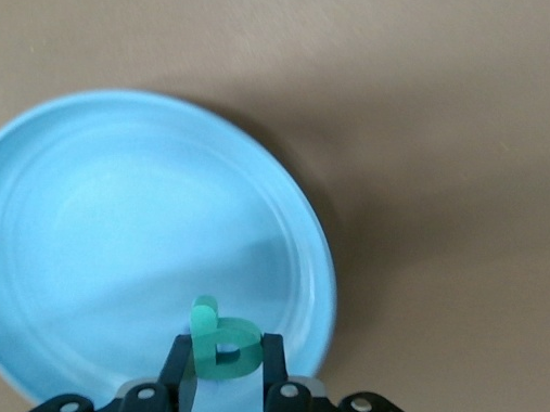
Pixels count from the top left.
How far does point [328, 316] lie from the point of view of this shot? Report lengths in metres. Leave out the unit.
0.205
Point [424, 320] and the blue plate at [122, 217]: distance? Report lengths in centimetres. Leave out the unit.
17.1
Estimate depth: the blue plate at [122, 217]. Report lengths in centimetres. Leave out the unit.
21.6
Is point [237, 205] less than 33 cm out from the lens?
Yes
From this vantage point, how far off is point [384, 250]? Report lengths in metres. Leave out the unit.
0.220
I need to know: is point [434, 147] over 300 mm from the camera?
No
